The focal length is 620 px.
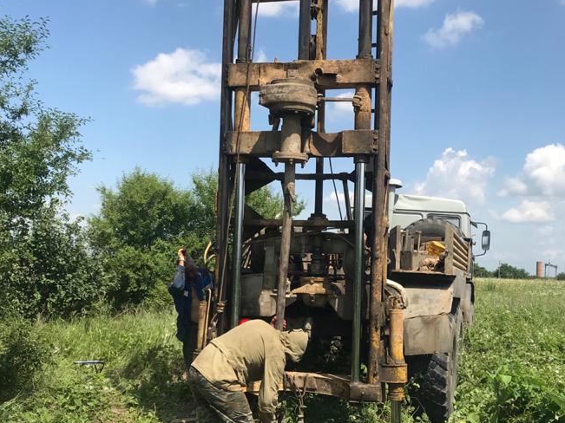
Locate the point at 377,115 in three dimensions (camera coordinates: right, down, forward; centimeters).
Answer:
(87, -87, 564)

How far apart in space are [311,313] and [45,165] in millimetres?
8628

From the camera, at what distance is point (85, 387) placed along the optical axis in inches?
290

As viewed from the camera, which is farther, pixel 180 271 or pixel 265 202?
pixel 265 202

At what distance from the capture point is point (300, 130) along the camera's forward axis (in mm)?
5559

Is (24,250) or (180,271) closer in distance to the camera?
(180,271)

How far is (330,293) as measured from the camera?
572 cm

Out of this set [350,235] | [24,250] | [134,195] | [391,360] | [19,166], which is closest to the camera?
[391,360]

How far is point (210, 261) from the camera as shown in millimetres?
6689

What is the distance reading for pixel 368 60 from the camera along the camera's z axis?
18.7 ft

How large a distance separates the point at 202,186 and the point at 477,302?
943cm

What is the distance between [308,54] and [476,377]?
465cm

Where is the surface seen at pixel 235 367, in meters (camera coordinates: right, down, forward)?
(-0.36, 1.22, 4.82)

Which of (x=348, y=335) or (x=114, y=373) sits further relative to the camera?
(x=114, y=373)

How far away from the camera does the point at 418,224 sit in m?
8.10

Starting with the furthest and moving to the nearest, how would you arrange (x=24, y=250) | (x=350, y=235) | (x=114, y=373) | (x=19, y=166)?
(x=19, y=166)
(x=24, y=250)
(x=114, y=373)
(x=350, y=235)

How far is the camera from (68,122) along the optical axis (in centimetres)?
1365

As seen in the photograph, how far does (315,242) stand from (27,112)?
9.92 m

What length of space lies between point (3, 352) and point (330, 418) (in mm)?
3808

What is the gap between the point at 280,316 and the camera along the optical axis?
5453 mm

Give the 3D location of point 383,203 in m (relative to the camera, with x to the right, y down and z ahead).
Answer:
(0.92, -0.07, 5.60)

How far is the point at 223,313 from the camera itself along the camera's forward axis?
594cm

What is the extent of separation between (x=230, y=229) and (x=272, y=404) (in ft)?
6.17
